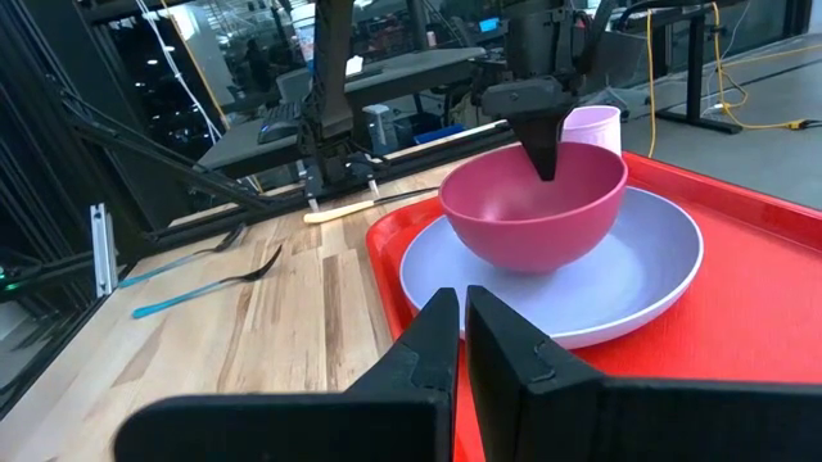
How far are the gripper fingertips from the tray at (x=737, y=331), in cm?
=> 26.8 cm
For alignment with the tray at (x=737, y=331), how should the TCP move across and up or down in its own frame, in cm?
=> right by 20.3 cm, down by 10.4 cm
